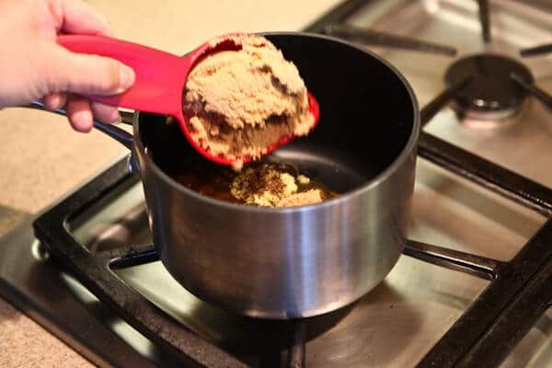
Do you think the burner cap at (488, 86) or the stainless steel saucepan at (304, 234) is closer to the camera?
Looks like the stainless steel saucepan.
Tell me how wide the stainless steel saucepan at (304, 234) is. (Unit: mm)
164 millimetres, roughly.
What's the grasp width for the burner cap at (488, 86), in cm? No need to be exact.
About 6 centimetres across.
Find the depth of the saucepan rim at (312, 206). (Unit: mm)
569 millimetres or so.
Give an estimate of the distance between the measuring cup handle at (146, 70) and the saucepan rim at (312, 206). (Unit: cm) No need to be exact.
It's about 14 centimetres.
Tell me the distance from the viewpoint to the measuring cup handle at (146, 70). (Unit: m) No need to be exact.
Maybe 0.64 metres.
